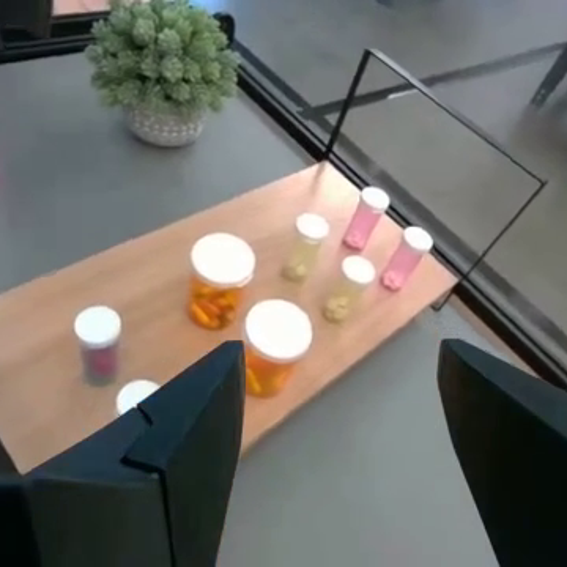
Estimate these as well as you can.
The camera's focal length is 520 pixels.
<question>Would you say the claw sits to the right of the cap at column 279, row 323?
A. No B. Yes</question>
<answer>B</answer>
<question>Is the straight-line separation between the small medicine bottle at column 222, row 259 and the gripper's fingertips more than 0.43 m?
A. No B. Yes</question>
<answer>A</answer>
